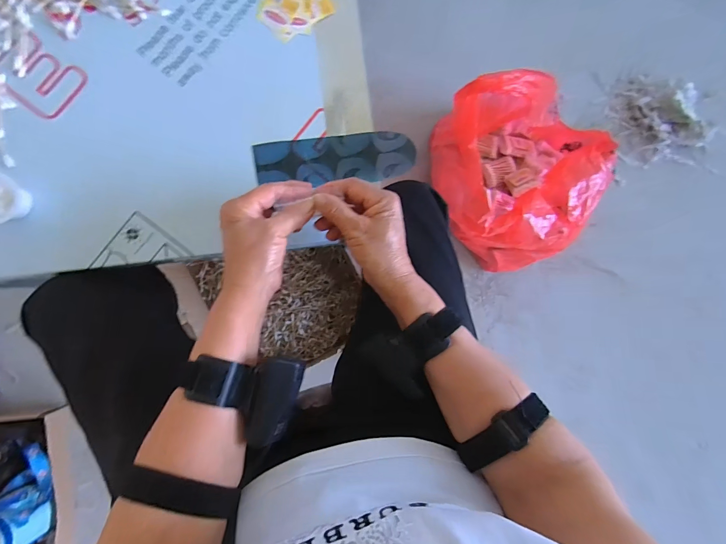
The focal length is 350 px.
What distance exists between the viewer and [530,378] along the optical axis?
123.2 centimetres

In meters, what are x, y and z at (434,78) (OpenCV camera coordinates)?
(0.206, -0.561, 1.015)

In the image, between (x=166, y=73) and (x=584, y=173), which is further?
(x=584, y=173)

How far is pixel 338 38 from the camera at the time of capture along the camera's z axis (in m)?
0.43

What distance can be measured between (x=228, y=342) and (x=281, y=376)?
5.2 centimetres

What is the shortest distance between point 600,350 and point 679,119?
25.03 inches

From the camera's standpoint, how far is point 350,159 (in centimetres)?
42.7

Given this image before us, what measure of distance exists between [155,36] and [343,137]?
24.9cm

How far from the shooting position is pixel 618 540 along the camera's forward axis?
21.7 cm

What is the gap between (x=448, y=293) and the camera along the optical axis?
1.525 feet

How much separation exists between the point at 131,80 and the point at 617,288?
1.06 metres

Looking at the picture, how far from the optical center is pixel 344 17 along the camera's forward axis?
427 millimetres

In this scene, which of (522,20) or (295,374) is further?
(522,20)

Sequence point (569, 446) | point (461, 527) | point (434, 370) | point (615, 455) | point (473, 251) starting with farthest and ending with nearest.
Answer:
point (615, 455), point (473, 251), point (434, 370), point (569, 446), point (461, 527)

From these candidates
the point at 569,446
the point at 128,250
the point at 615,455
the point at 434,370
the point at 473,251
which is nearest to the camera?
the point at 569,446

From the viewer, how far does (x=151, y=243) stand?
1.341 feet

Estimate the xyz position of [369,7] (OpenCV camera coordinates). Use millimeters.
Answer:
(16, -704, 934)

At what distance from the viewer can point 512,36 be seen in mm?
1398

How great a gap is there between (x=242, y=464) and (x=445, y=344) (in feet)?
0.65

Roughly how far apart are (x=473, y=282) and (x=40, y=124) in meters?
0.85

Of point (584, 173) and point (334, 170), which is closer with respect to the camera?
point (334, 170)

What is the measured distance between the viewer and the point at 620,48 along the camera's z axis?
3.834ft

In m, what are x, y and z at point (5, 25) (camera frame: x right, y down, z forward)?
(-0.402, -0.277, 0.395)
